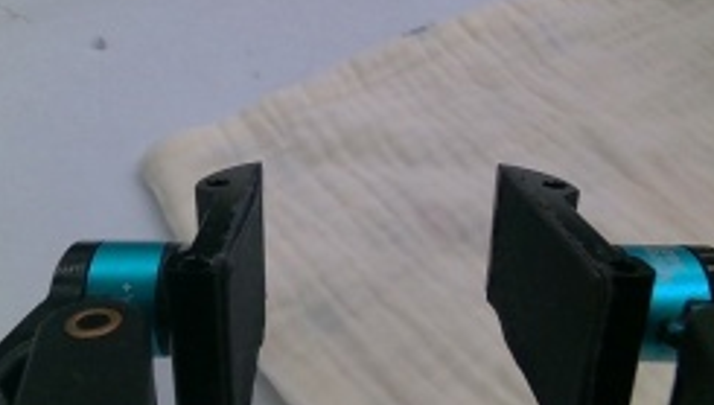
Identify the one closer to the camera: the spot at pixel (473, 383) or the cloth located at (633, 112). That would be the spot at pixel (473, 383).
